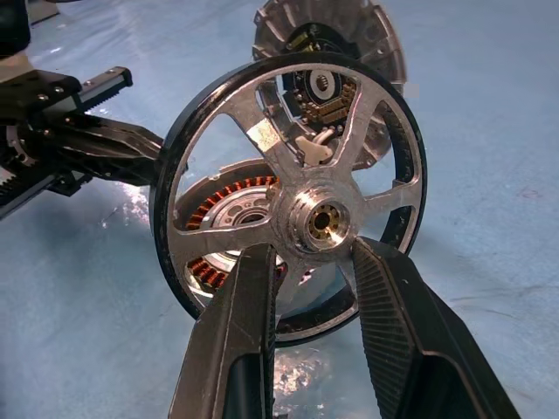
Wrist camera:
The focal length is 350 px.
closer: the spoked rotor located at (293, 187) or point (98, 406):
spoked rotor located at (293, 187)
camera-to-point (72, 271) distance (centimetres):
22
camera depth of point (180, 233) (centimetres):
9
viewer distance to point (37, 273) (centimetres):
23
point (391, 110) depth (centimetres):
10
